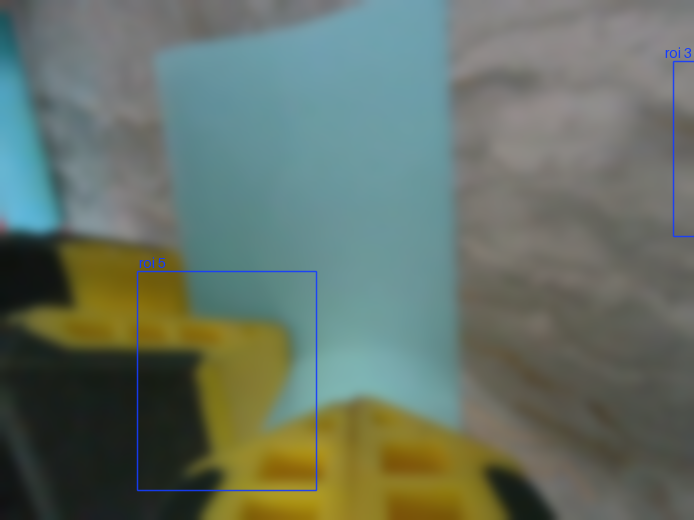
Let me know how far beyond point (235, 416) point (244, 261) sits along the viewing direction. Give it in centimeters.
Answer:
Approx. 4.7 cm.
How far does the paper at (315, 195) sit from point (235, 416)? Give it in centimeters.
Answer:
Approx. 6.2 cm.
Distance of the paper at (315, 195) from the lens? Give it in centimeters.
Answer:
Approx. 12.1 cm.
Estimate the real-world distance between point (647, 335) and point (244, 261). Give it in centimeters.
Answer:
Approx. 11.3 cm.
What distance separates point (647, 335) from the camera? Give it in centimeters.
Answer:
Approx. 7.4 cm.
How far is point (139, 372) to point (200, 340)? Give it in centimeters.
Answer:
Approx. 2.3 cm.
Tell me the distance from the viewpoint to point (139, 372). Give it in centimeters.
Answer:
Approx. 8.3 cm.
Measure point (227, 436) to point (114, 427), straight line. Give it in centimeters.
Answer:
Approx. 2.3 cm.
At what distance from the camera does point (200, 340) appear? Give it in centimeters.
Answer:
Approx. 10.6 cm.
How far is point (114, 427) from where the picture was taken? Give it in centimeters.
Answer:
Approx. 8.3 cm.
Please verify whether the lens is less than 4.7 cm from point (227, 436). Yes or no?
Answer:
No.
